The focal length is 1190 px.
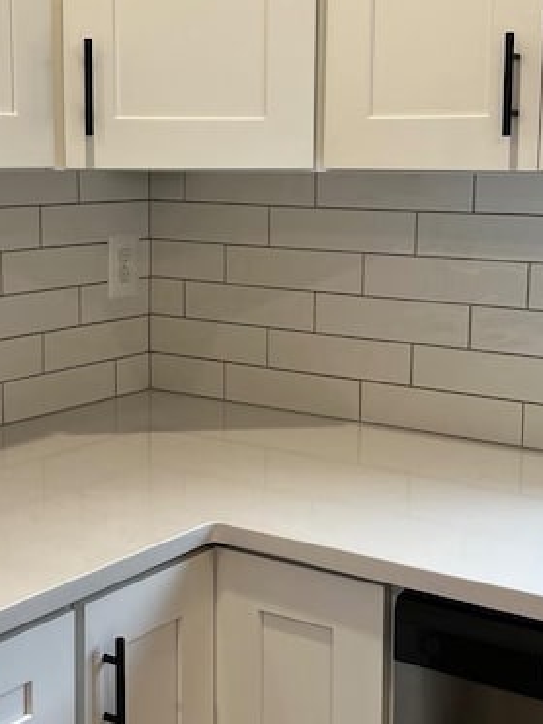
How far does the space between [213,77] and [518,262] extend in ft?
1.93

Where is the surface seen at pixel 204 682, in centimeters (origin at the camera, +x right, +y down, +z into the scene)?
(-9, 43, 164)

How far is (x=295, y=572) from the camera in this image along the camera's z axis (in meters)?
1.55

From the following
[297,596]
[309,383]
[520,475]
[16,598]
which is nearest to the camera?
[16,598]

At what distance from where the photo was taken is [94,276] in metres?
2.26

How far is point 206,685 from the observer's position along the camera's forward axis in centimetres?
165

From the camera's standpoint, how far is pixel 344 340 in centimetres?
216

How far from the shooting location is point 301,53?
176 centimetres

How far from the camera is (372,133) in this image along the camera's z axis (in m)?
1.74

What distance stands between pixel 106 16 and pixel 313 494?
756 mm

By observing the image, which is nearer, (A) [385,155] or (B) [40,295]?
(A) [385,155]

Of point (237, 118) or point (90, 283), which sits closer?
point (237, 118)

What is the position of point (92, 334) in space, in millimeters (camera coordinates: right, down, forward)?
(-342, -53, 2272)

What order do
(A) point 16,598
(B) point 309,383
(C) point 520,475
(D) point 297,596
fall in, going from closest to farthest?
(A) point 16,598 → (D) point 297,596 → (C) point 520,475 → (B) point 309,383

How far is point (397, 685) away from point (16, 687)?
47 centimetres

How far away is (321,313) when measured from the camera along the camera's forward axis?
7.16ft

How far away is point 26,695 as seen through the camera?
1366 millimetres

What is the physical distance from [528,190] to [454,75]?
0.34 m

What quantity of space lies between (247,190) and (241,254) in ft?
0.40

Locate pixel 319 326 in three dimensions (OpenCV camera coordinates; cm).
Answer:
(9, -7, 219)

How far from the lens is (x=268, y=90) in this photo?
1.76 metres

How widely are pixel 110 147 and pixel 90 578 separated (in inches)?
26.1

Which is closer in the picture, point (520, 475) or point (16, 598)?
point (16, 598)
